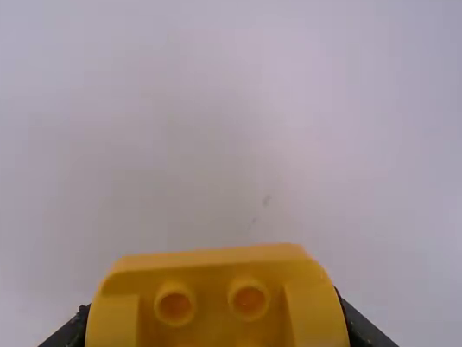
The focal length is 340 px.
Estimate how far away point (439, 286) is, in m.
0.165
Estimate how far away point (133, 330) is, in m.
0.074
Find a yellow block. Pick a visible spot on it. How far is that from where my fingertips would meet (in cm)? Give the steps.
Where the fingertips would meet: pixel (203, 321), depth ≈ 9.5 cm
Yellow block: pixel (241, 324), depth ≈ 7.8 cm
Ahead = object depth − fingertip depth = 7.8 − 9.5 = -1.7 cm
Right of the fingertips ≈ 0.9 cm
Down from the fingertips ≈ -0.5 cm
Straight-line distance = √(ahead² + right² + down²) = √((-1.7)² + 0.9² + (-0.5)²) = 2.0 cm
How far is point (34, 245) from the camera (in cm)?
17.8
